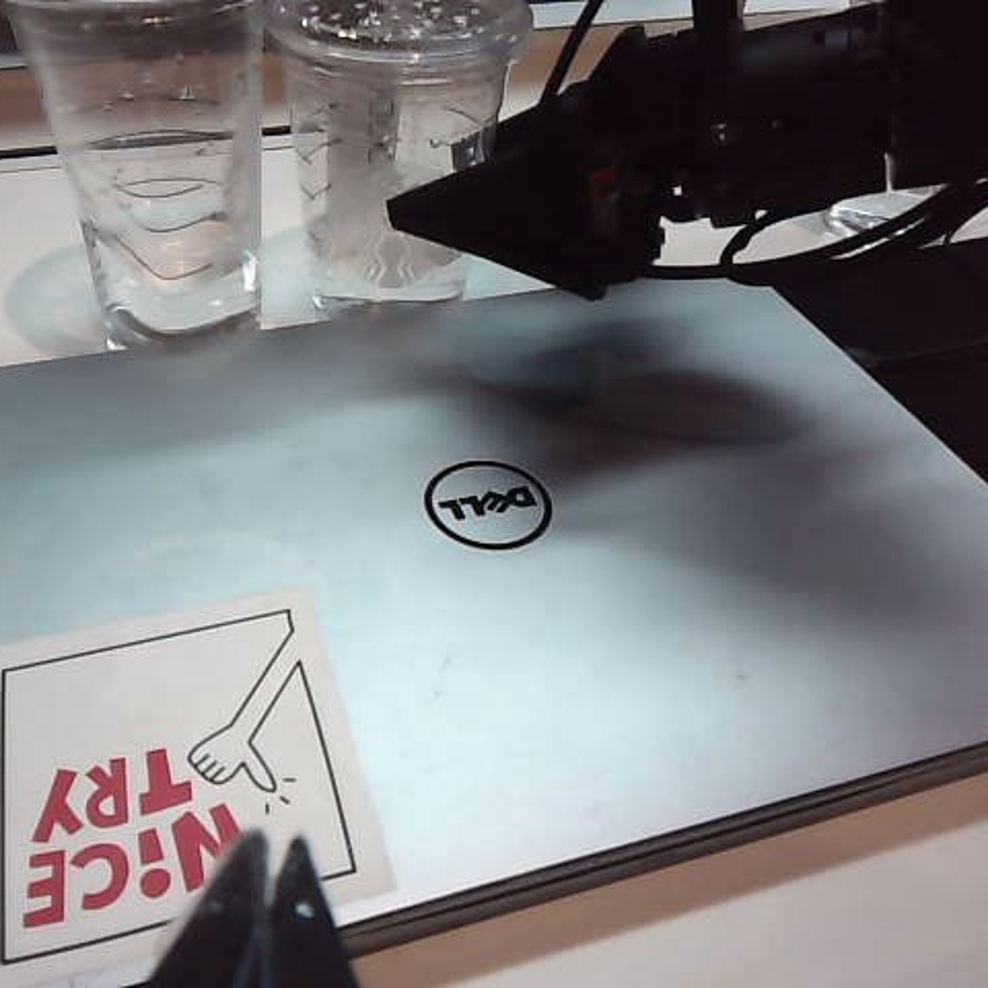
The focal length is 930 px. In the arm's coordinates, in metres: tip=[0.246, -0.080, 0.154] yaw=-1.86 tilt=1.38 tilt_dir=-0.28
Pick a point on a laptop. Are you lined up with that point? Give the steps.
Laptop: pixel (651, 585)
Going straight down, the gripper lands: below the image
Error right in the image ≈ 0.090 m
Error up in the image ≈ 0.146 m
Image right, in the arm's axes = (cos(yaw), sin(yaw)) = (cos(-1.86), sin(-1.86)) = (-0.285, -0.958)
Image up, in the arm's axes = (-sin(yaw), cos(yaw)) = (0.958, -0.285)
Move = error right · image right + error up · image up = 0.090 · (-0.285, -0.958) + 0.146 · (0.958, -0.285) = (0.114, -0.128) m
Goal = tip + move = (0.246, -0.080) + (0.114, -0.128) = (0.360, -0.208) m
Distance to move = √(0.114² + (-0.128)²) = 0.171 m
Lined up (within 0.02 m)? 0.171 ≥ 0.02, so no
